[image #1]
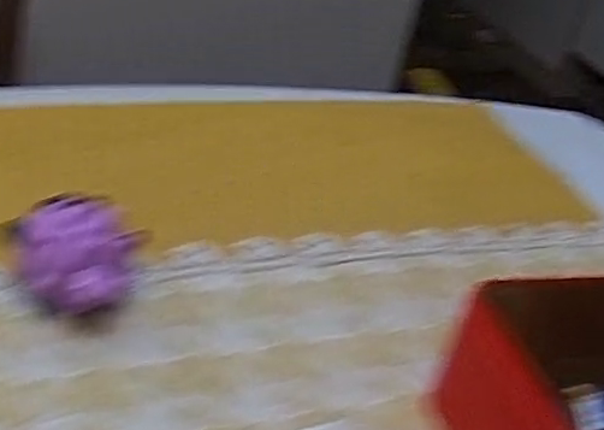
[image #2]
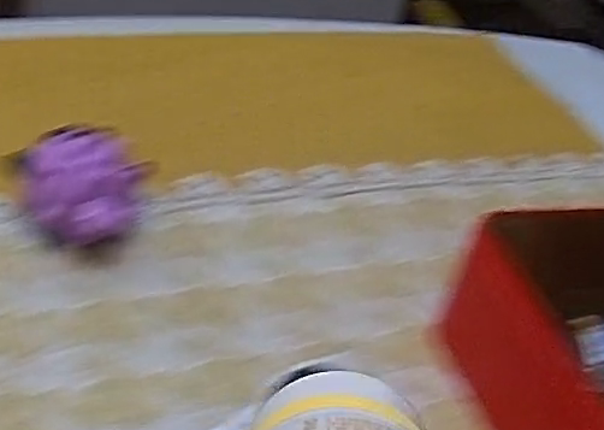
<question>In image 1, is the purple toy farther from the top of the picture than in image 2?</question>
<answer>yes</answer>
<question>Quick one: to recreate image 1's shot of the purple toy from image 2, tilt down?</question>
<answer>no</answer>
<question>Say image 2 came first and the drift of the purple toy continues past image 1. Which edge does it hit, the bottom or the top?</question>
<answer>the bottom</answer>
